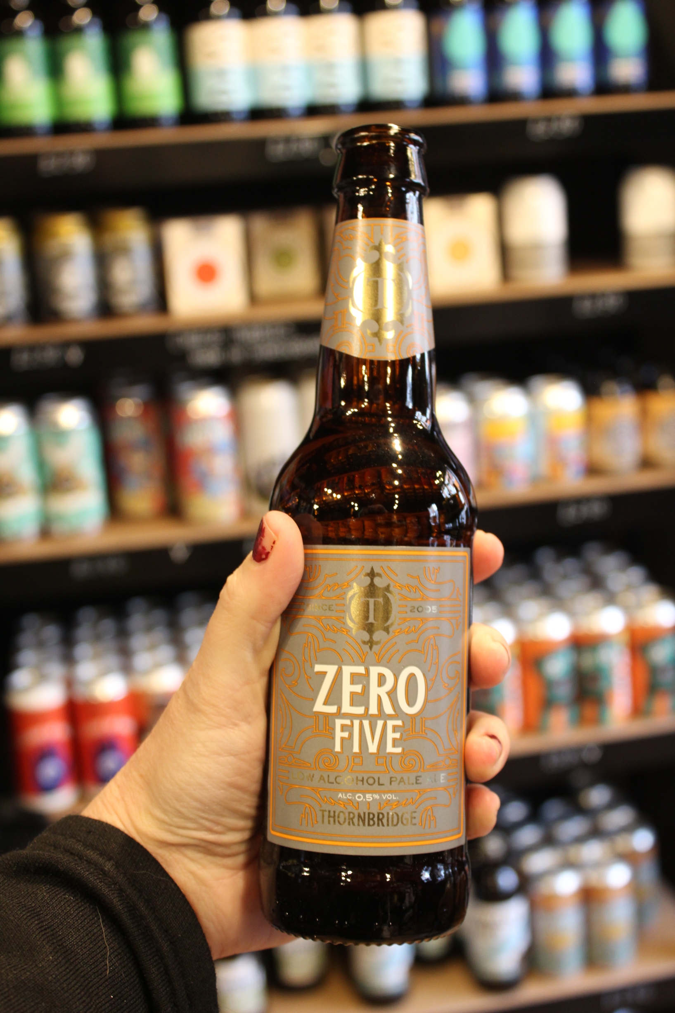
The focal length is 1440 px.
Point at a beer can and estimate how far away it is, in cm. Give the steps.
Location: (71, 465)
Edges: (62, 394), (79, 533)
Size in pixels = sqrt((79 - 62)**2 + (533 - 394)**2) = 140 px
Actual size ~ 15.3 cm
Depth = focal length * actual size / size in pixels = 1440 * 15.3 / 140 = 157.4 cm
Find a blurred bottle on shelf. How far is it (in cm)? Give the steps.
Location: (496, 922)
Edges: (490, 835), (498, 989)
Size in pixels = sqrt((498 - 490)**2 + (989 - 835)**2) = 154 px
Actual size ~ 17.4 cm
Depth = focal length * actual size / size in pixels = 1440 * 17.4 / 154 = 162.7 cm
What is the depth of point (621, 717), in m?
1.72
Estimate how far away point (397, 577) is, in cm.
107.4
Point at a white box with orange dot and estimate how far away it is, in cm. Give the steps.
Location: (463, 243)
Edges: (460, 291), (463, 195)
Size in pixels = sqrt((463 - 460)**2 + (291 - 195)**2) = 96 px
Actual size ~ 10.9 cm
Depth = focal length * actual size / size in pixels = 1440 * 10.9 / 96 = 163.5 cm
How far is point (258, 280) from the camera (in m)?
1.64
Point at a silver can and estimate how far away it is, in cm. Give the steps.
Location: (205, 453)
Edges: (196, 379), (212, 521)
Size in pixels = sqrt((212 - 196)**2 + (521 - 379)**2) = 143 px
Actual size ~ 15.8 cm
Depth = focal length * actual size / size in pixels = 1440 * 15.8 / 143 = 159.1 cm
